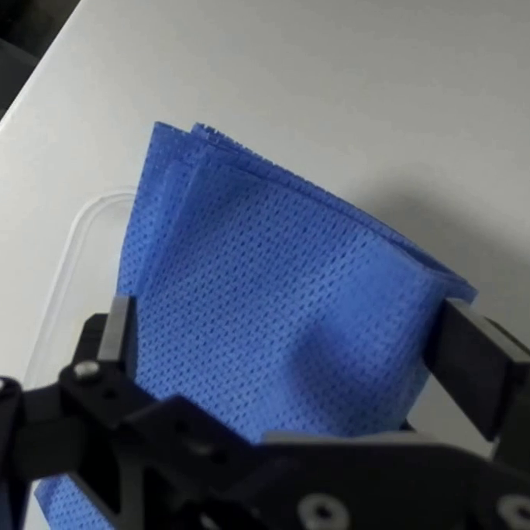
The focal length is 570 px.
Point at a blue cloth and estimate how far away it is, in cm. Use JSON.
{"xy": [290, 292], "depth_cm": 19.0}
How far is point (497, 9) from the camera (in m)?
0.24
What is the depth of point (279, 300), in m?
0.19
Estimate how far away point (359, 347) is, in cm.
16.8
